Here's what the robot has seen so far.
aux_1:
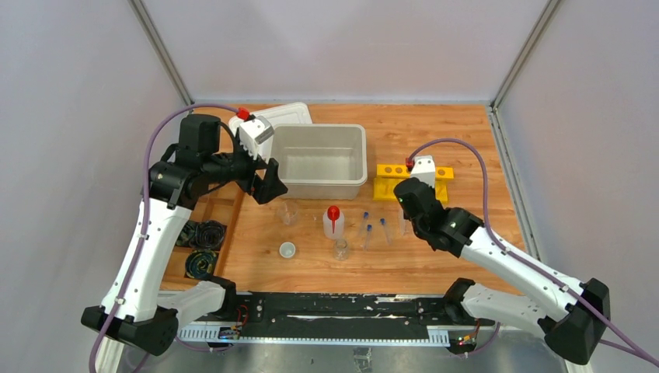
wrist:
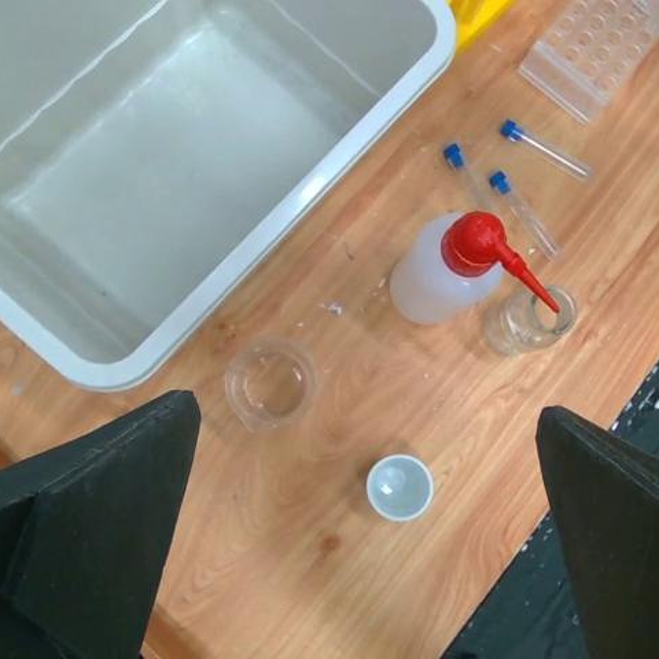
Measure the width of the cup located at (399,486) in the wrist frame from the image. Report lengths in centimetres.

4.6 cm

